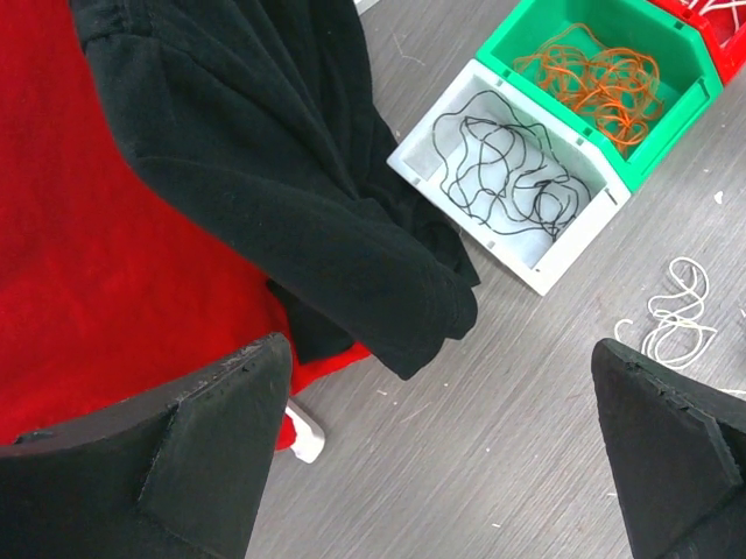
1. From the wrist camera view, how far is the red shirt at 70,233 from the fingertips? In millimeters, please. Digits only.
243
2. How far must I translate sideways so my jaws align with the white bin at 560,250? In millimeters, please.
right by 102
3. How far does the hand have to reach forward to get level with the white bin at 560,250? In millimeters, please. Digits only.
224
